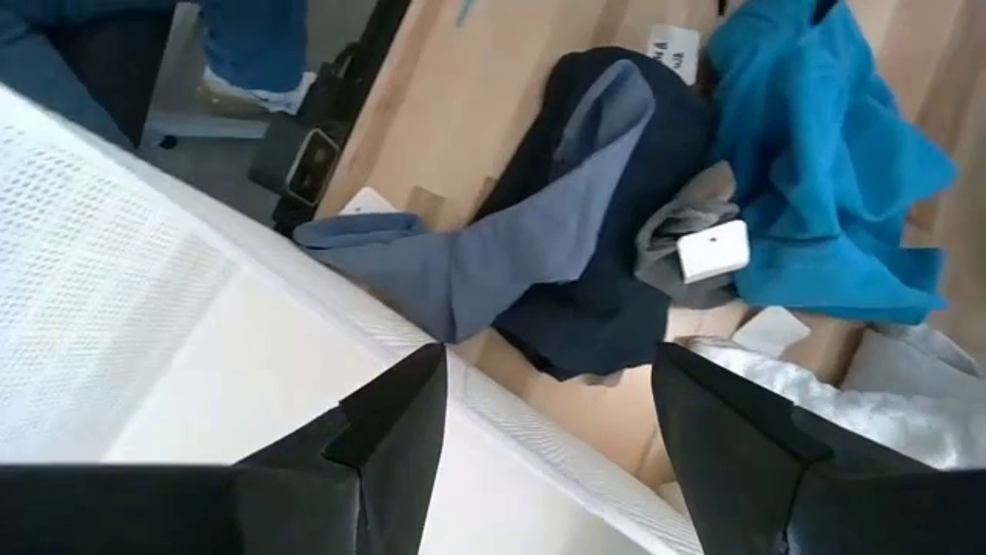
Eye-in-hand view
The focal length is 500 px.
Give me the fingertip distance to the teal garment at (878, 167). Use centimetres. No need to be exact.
30 cm
